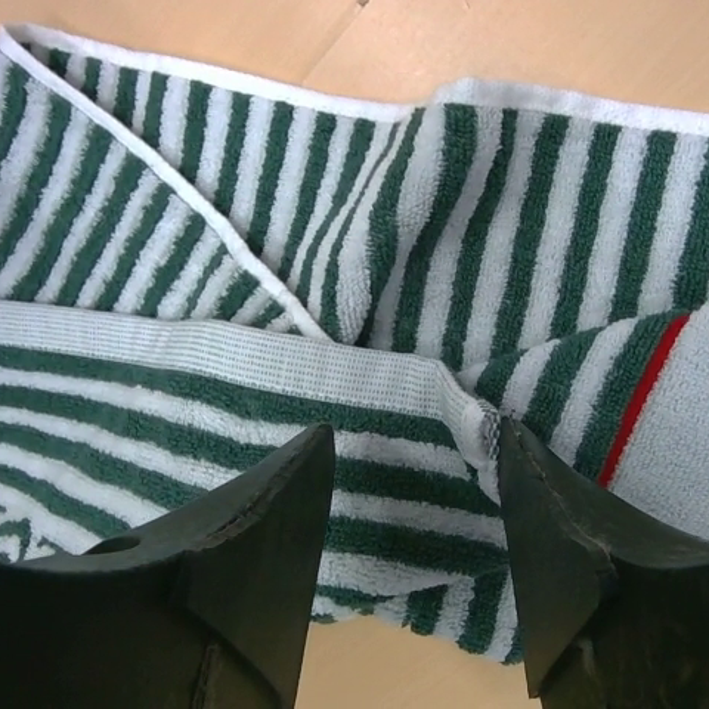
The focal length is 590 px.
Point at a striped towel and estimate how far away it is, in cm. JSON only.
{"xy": [217, 262], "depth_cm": 20.0}
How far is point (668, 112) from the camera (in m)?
0.164
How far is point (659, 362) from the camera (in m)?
0.150
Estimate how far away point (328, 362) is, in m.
0.174
